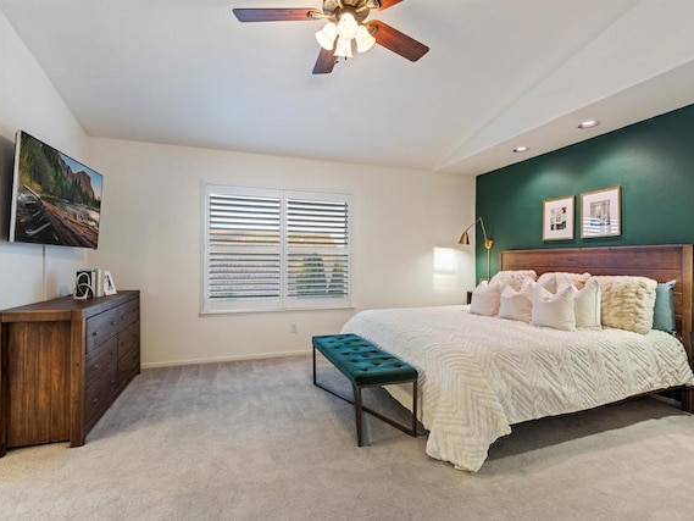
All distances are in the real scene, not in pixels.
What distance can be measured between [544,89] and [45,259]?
4501 millimetres

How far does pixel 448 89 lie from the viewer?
3445mm

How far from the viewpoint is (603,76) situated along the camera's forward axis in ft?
9.29

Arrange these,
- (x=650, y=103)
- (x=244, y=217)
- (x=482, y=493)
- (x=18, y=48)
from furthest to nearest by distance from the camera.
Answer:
(x=244, y=217), (x=650, y=103), (x=18, y=48), (x=482, y=493)

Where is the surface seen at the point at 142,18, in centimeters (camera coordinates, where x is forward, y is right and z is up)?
(247, -141, 166)

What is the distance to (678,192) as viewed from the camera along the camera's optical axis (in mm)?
3086

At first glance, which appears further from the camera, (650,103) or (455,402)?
(650,103)

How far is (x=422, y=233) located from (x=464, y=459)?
3.57 metres

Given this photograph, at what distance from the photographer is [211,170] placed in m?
4.25

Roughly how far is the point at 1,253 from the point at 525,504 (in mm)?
3364

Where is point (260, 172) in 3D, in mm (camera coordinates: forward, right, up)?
(4436, -1066, 1078)

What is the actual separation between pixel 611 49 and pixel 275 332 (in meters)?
4.21

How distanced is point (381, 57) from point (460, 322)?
2.32 m

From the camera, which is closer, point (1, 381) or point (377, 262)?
point (1, 381)

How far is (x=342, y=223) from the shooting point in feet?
15.8

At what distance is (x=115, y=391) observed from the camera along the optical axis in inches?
119

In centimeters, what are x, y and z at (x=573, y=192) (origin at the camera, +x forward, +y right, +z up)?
(396, 246, 74)

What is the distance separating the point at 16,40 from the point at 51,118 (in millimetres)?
625

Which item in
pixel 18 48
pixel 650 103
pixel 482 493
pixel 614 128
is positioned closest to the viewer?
pixel 482 493

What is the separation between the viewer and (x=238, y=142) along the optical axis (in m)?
4.09

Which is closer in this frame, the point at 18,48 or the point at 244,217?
the point at 18,48

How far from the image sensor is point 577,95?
3.02 meters

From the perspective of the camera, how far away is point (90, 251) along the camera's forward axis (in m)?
3.85
